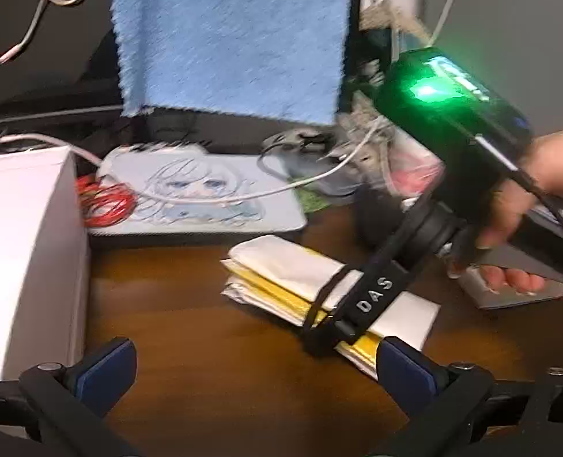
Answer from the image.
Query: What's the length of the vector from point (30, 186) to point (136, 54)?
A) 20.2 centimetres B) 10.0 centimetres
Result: A
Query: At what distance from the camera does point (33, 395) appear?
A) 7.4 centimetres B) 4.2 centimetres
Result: A
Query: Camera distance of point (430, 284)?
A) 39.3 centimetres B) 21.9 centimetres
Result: A
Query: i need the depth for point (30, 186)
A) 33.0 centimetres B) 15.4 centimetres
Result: A
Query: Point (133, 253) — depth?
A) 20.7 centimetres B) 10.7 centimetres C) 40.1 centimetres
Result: C
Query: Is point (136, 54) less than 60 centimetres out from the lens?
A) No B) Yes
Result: B
